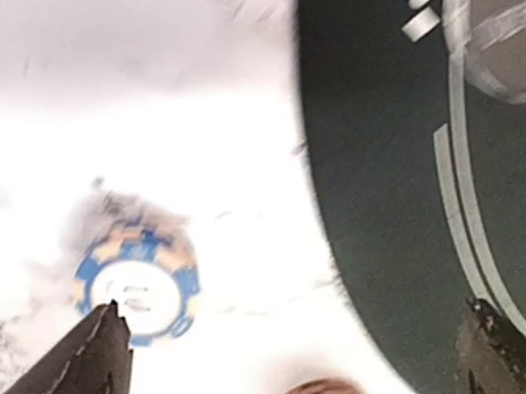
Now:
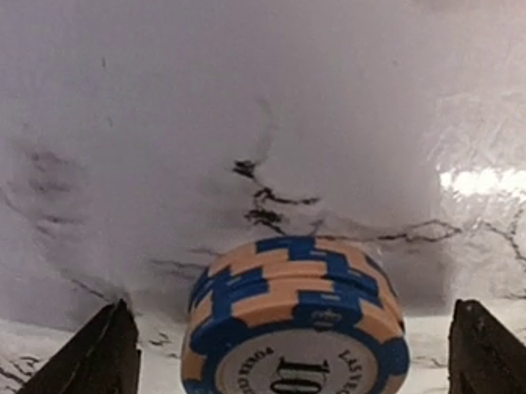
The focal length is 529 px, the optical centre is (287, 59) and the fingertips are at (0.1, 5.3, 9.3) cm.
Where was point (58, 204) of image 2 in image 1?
[12, 213]
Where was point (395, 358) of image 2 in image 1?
[191, 285]
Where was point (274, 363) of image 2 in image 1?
[121, 287]
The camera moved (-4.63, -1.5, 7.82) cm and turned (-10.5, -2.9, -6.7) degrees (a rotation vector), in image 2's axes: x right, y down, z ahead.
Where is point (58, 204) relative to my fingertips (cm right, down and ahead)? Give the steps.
In image 1: (12, 213)
Lens distortion: too large to triangulate
Depth ≈ 8.5 cm
Right of the camera ≈ -4.0 cm
Down from the camera ≈ 2.5 cm
Offset = (right, down, depth) - fingertips = (-4.0, 2.5, 8.5) - (0.1, 5.3, 9.3) = (-4.1, -2.8, -0.8) cm
Is that point where the fingertips would close? no
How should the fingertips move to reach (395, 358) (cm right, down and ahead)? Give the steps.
In image 1: (191, 285)
Lens distortion: too large to triangulate
Depth ≈ 7.8 cm
Right of the camera ≈ 1.8 cm
Down from the camera ≈ 5.1 cm
Offset = (right, down, depth) - fingertips = (1.8, 5.1, 7.8) - (0.1, 5.3, 9.3) = (1.7, -0.2, -1.5) cm
Is that point where the fingertips would close? yes
